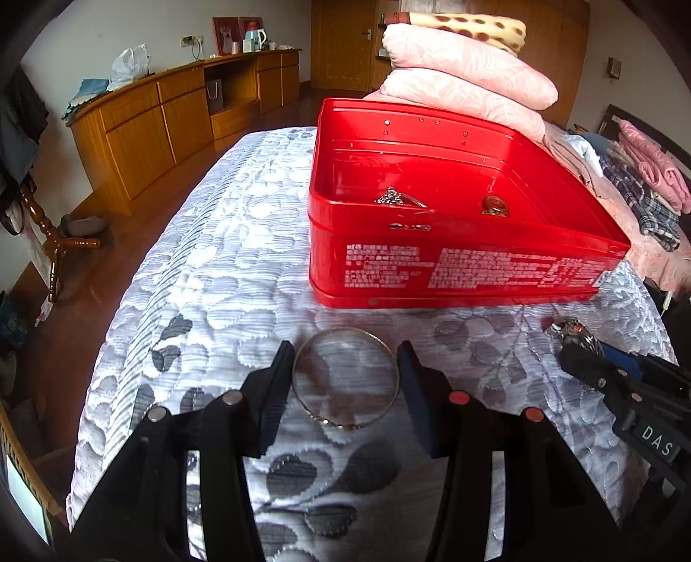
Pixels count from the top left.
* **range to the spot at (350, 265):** 4.8 in
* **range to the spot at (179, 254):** 6.7 in
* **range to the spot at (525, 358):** 5.1 in
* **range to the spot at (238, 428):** 2.5 in
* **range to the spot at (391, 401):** 4.5 in
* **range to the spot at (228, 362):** 4.8 in
